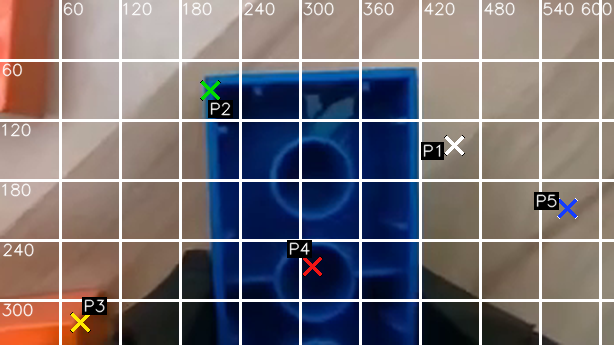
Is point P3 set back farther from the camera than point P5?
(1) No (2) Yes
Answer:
(1)
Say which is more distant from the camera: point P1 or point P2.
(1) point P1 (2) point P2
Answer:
(1)
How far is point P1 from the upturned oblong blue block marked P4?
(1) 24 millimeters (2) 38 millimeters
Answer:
(2)
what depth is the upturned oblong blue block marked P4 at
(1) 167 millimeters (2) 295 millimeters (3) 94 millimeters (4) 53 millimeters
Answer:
(3)
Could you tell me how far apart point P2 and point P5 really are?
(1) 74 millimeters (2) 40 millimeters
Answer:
(1)
